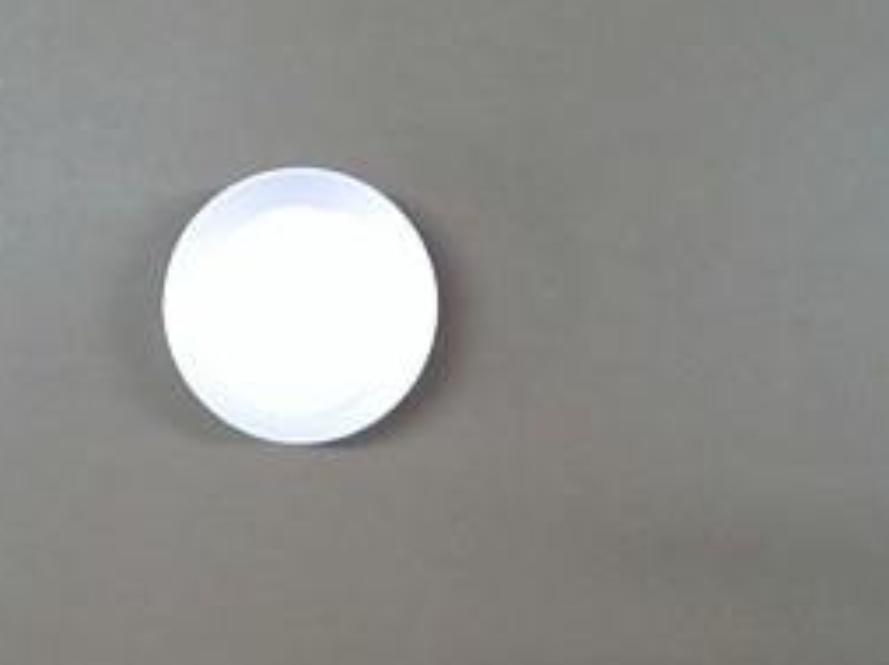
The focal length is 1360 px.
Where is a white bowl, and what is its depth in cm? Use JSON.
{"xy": [299, 285], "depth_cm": 62.8}
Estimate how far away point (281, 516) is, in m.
0.647
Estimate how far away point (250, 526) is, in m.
0.648
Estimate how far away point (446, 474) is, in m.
0.643
